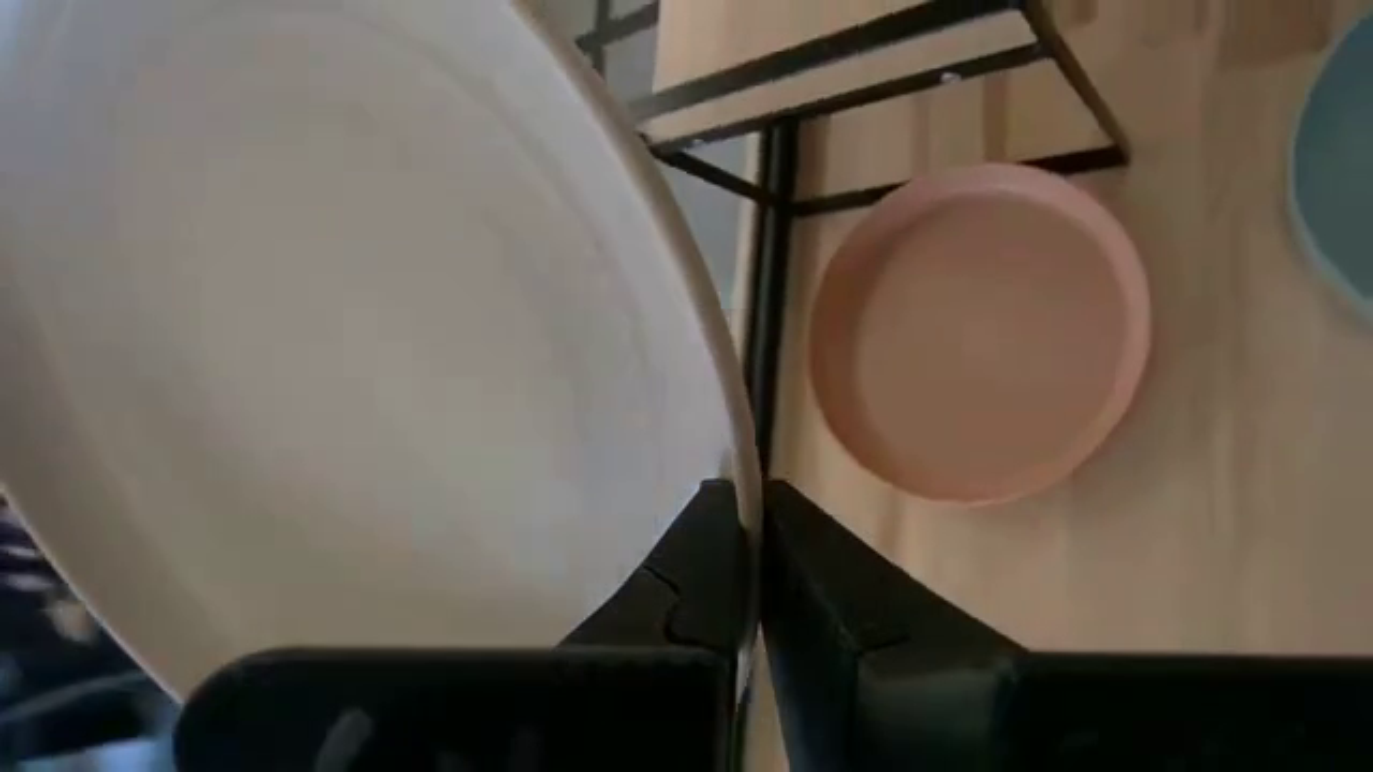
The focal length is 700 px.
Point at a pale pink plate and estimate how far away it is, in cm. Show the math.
Position in the image: (979, 318)
Edges: (812, 334), (1148, 334)
Apparent span = 1148 - 812 = 336 px
Real span ≈ 17.9 cm
Distance from the camera = focal length * real span / apparent span = 700 * 17.9 / 336 = 37.3 cm
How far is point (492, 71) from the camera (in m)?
0.107
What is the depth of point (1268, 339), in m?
0.303
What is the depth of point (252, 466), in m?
0.168
